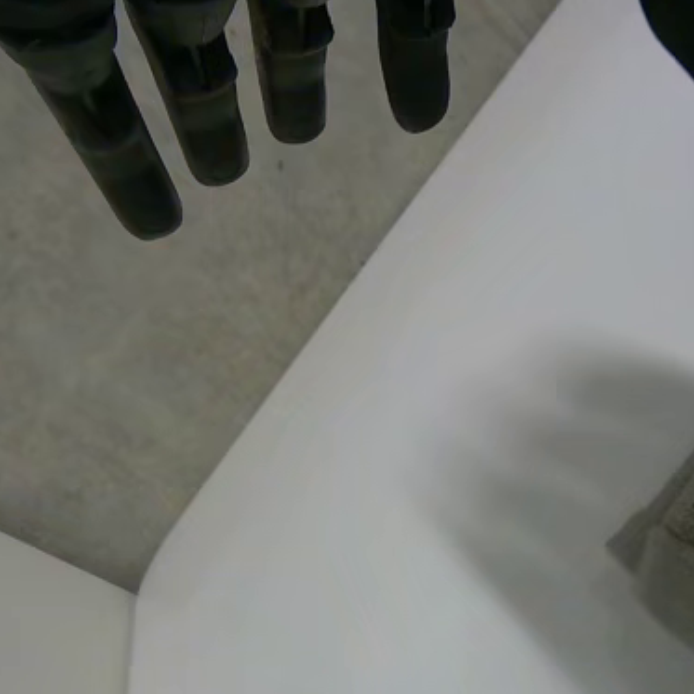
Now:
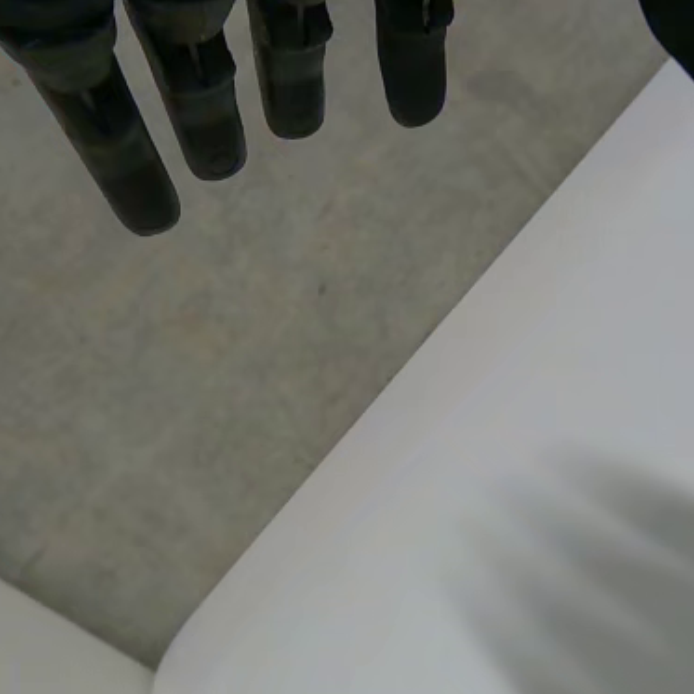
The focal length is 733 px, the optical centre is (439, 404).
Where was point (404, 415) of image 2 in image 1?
[385, 297]
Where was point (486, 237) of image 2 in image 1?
[459, 97]
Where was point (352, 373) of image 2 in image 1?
[321, 259]
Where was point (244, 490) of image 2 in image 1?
[213, 395]
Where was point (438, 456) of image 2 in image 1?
[430, 331]
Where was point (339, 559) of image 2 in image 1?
[327, 453]
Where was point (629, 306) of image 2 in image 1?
[646, 134]
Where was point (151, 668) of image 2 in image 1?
[132, 591]
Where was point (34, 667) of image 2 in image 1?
[1, 597]
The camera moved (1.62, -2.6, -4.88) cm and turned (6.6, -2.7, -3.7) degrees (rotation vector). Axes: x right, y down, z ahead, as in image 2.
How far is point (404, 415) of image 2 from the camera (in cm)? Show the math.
Same point in image 1: (385, 297)
Lens distortion: small
With the camera's turn undone = (385, 297) rotated by (-6.6, 2.7, 3.7) degrees = (424, 380)
Disparity in y = 380 - 415 = -35 px
Pixels from centre = 380 - 404 = -24 px
Depth = (focal length * move down - pixels from centre * move ahead) / disparity = (733 * (-2.6) - (-24) * (-4.88)) / (-35) = (-1905.8 - 117.12) / (-35) = -2022.92 / (-35) = 57.8 cm
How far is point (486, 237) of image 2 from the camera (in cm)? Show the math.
Same point in image 1: (459, 97)
Lens distortion: small
With the camera's turn undone = (459, 97) rotated by (-6.6, 2.7, 3.7) degrees = (509, 194)
Disparity in y = 194 - 237 = -43 px
Pixels from centre = 194 - 404 = -210 px
Depth = (focal length * move down - pixels from centre * move ahead) / disparity = (733 * (-2.6) - (-210) * (-4.88)) / (-43) = (-1905.8 - 1024.8) / (-43) = -2930.6 / (-43) = 68.2 cm
